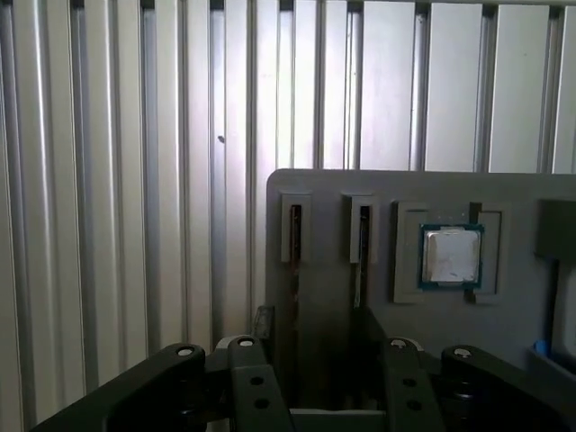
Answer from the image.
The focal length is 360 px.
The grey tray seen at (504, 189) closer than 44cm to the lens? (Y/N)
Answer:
Y
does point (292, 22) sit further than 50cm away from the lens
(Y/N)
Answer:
N
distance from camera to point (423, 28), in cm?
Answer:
About 20.5cm
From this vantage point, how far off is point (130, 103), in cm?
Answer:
About 20.6cm
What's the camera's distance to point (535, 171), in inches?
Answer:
About 8.3in
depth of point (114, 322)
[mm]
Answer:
About 218mm
